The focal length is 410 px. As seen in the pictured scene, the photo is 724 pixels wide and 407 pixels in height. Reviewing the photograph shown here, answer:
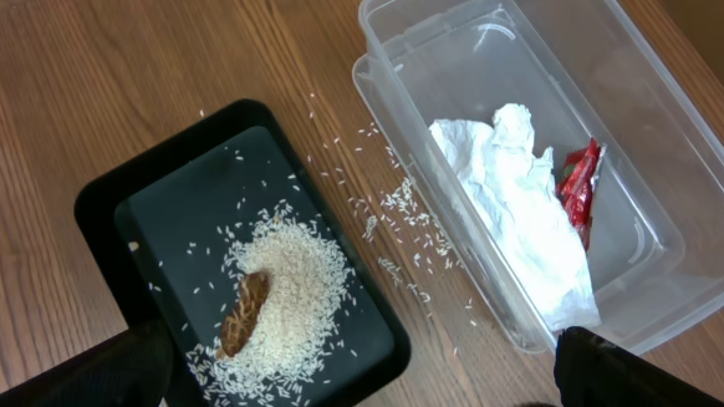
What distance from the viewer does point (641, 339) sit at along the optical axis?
0.863ft

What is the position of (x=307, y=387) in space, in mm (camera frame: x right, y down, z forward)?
(-47, 160, 351)

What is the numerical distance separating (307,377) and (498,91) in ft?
1.072

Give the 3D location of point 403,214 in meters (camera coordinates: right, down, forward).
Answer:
(0.039, 0.010, 0.384)

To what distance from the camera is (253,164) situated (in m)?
0.388

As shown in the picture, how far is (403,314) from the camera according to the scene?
0.366 m

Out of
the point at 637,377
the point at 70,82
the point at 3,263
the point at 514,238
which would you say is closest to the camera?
the point at 637,377

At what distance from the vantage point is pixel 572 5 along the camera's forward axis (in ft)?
1.145

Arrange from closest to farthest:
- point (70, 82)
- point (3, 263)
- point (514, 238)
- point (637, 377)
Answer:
point (637, 377) < point (514, 238) < point (3, 263) < point (70, 82)

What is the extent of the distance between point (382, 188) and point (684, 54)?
0.359 m

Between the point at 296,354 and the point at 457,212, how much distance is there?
0.612 feet

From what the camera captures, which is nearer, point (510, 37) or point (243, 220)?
point (243, 220)

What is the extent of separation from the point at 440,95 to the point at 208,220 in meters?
0.256

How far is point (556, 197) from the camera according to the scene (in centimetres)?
35.3

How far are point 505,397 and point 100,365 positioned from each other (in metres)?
0.361

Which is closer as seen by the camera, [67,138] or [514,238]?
[514,238]

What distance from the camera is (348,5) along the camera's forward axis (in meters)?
0.427

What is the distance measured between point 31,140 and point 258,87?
0.735 feet

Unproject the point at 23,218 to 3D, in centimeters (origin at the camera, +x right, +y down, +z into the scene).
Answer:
(-31.6, 1.4, 37.6)

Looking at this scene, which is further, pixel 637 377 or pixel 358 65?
pixel 358 65

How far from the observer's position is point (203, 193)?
1.252 ft

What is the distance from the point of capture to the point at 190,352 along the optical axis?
354 millimetres

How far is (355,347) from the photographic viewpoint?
357 mm
